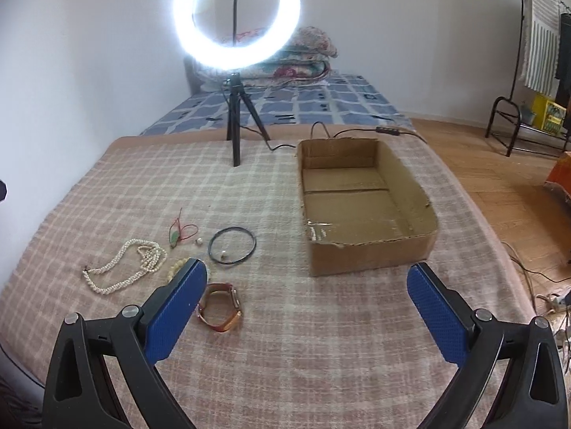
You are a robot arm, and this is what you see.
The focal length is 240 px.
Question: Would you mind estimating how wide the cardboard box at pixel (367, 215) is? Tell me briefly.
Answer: Something like 18.9 cm.

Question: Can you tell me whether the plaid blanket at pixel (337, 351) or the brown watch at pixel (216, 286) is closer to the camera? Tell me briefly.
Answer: The plaid blanket, by the look of it.

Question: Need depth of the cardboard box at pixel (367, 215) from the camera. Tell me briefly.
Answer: 37.3 cm from the camera.

